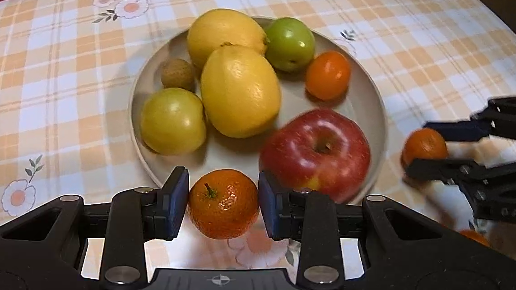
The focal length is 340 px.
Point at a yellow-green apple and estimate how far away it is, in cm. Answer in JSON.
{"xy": [173, 120], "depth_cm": 21.3}
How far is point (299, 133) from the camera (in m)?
0.19
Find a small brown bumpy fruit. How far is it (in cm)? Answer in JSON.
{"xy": [178, 74], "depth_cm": 25.9}
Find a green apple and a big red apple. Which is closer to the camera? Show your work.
Green apple: pixel (289, 43), depth ≈ 26.8 cm
Big red apple: pixel (313, 148), depth ≈ 18.6 cm
Comparison: 18.6 < 26.8
Closer: big red apple
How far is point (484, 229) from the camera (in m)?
0.20
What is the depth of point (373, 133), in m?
0.24
